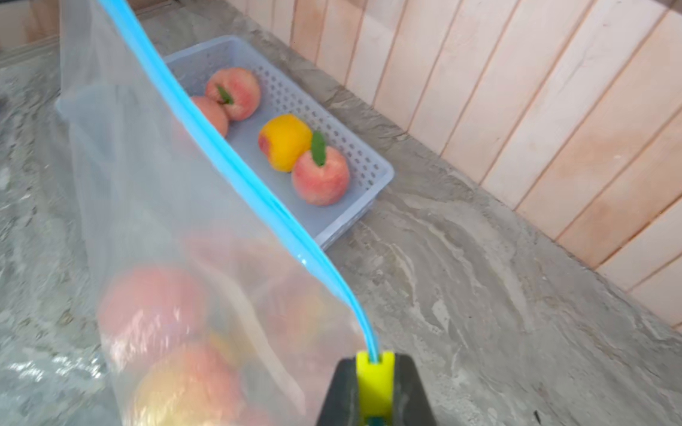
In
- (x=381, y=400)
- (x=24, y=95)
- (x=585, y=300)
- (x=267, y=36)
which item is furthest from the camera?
(x=267, y=36)

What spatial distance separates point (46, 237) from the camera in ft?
1.642

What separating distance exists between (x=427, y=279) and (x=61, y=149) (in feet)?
1.673

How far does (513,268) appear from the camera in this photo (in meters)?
0.563

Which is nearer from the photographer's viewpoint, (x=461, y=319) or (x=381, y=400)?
(x=381, y=400)

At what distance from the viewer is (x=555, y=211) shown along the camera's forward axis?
0.583 metres

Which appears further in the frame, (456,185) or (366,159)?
(456,185)

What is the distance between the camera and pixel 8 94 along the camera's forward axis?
604 mm

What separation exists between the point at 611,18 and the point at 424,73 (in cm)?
27.1

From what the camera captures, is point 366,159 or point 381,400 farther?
point 366,159

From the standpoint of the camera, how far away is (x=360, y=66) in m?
0.697

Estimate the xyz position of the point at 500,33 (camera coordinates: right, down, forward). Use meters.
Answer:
(0.216, -0.226, 0.499)

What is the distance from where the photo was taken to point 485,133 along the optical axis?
0.595m

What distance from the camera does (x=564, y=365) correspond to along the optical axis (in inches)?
19.61

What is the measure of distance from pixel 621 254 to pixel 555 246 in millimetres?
87

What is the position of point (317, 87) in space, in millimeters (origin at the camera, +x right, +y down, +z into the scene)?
(-42, -216, 716)

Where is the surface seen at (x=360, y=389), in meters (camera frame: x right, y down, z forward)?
(0.005, 0.035, 0.092)

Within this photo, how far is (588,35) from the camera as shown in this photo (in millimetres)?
430

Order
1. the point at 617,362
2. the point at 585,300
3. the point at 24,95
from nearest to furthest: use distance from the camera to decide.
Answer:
the point at 617,362 → the point at 585,300 → the point at 24,95

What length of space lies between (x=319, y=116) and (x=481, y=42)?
0.251m

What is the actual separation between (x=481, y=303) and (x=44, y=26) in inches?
31.44

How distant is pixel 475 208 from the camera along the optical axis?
0.613 meters

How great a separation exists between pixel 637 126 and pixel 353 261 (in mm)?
386
